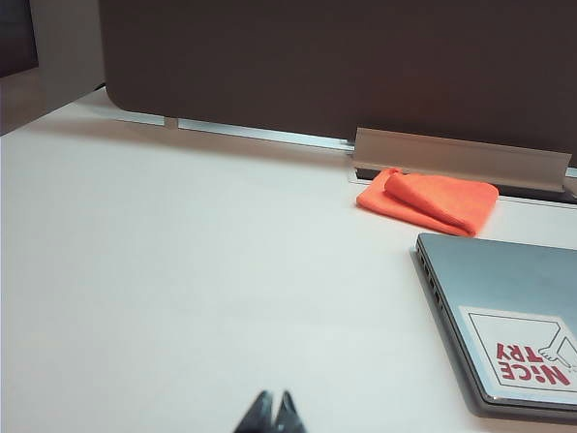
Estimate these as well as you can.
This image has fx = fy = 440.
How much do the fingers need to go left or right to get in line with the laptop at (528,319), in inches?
right: 7.3 inches
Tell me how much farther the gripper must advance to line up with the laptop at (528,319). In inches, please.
~9.0 inches
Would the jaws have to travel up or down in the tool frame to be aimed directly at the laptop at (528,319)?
down
